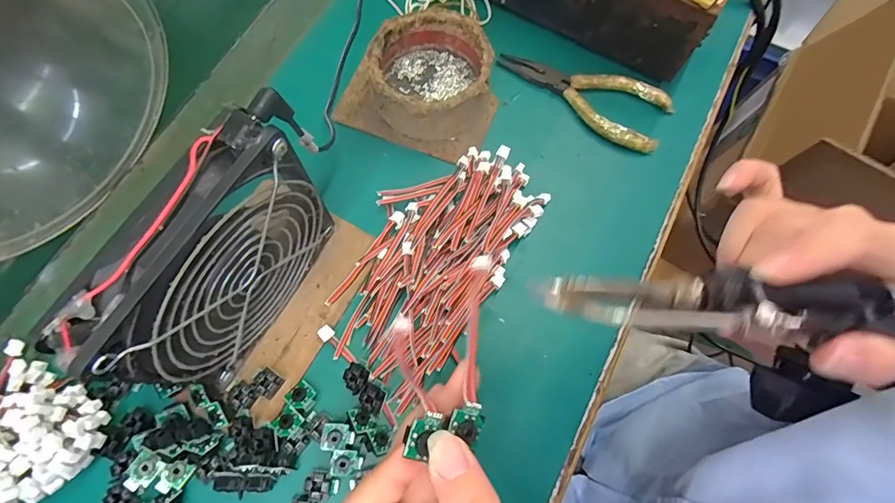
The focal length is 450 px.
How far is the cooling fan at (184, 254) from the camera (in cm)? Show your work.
Edges: (293, 108), (64, 374)
Actual span across the view: about 17.9 cm
Span in pixels = sqrt((293 - 64)^2 + (374 - 108)^2) = 351 px
Distance = focal length * actual span / span in pixels = 450 * 17.9 / 351 = 22.9 cm
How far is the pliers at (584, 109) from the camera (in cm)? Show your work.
Edges: (498, 58), (672, 112)
Actual span across the view: about 13.6 cm
Span in pixels = sqrt((672 - 498)^2 + (112 - 58)^2) = 182 px
Distance = focal length * actual span / span in pixels = 450 * 13.6 / 182 = 33.6 cm
